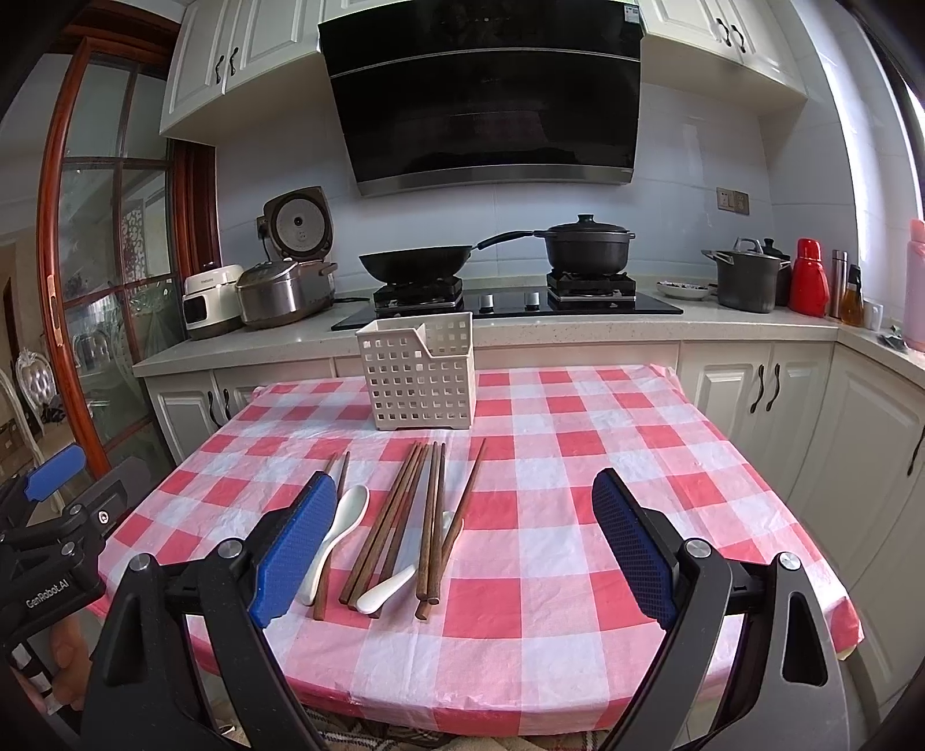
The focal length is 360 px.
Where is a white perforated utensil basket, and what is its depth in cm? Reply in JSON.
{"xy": [419, 368], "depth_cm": 46.7}
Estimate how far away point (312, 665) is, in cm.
17.9
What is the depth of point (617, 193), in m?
1.05
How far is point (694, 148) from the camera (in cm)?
93.0
